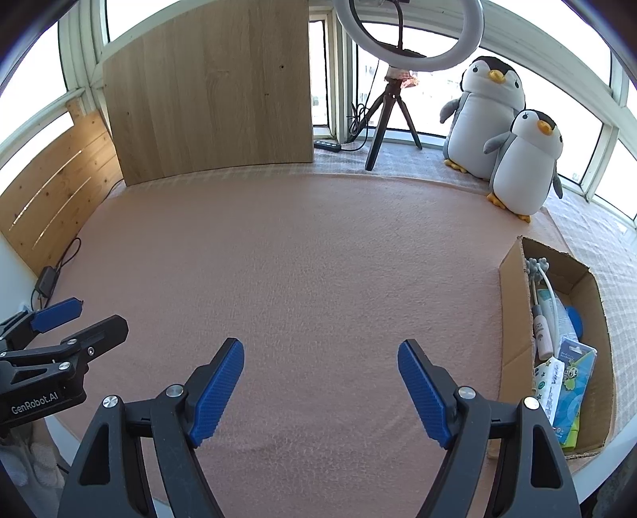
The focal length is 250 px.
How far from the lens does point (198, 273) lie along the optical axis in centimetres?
30.3

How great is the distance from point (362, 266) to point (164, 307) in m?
0.26

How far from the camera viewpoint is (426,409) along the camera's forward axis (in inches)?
2.86

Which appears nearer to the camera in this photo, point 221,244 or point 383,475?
point 383,475

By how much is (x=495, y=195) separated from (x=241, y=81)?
53.6cm

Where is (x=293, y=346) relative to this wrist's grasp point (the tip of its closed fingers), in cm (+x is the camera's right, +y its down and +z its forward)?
(-2.8, 3.3, 11.0)

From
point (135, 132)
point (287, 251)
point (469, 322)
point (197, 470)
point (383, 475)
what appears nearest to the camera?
point (197, 470)

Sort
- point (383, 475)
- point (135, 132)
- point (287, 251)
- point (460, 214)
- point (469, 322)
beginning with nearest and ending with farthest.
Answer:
point (383, 475)
point (469, 322)
point (287, 251)
point (460, 214)
point (135, 132)

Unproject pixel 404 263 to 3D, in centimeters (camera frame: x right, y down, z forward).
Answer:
(10.6, -1.7, 29.4)

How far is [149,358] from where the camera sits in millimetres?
231

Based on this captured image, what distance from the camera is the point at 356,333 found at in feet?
0.80

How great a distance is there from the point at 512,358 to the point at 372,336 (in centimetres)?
15.6

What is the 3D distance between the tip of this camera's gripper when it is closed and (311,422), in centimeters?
11.4

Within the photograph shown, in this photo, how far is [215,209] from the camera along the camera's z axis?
38.5cm

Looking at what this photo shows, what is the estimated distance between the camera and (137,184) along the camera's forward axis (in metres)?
0.51

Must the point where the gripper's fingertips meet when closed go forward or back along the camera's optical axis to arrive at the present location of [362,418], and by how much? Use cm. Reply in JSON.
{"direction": "forward", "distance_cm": 6.4}

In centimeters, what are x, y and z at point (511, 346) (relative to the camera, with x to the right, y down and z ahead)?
(20.2, 7.3, 19.3)

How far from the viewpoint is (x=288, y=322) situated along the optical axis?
25.5 cm

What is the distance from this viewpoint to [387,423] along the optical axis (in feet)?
0.62

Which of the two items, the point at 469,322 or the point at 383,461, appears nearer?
the point at 383,461

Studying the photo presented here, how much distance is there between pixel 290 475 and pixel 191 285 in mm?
252

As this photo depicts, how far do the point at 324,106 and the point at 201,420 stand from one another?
2.047 feet

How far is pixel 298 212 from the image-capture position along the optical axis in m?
0.36

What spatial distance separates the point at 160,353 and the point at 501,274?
44.2 centimetres

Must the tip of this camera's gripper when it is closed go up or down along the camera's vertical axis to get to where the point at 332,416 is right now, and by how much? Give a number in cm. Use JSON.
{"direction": "down", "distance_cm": 8.9}

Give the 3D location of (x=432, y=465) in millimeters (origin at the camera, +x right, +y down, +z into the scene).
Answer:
(102, 171, 157)

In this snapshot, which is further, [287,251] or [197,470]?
[287,251]
